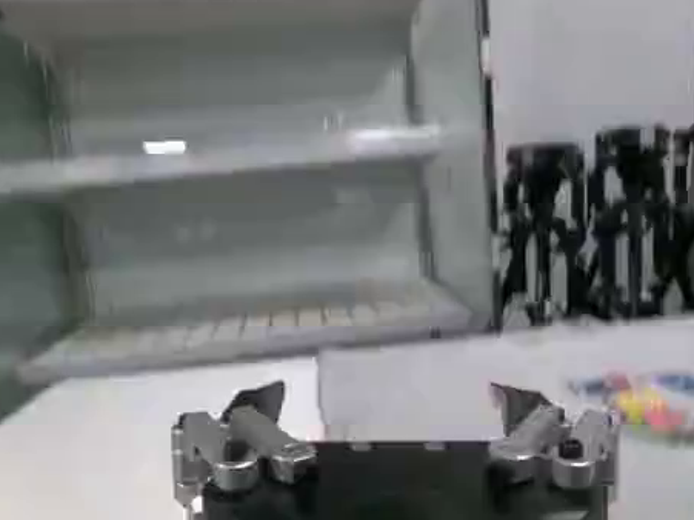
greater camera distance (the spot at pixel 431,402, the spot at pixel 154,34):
the spot at pixel 154,34
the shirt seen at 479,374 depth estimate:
0.57 m
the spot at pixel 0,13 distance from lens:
1.02 m
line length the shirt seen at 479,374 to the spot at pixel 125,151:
1.11 m
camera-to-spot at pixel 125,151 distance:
1.32 m
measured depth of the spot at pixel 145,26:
1.19 m
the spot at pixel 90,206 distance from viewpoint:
1.30 m
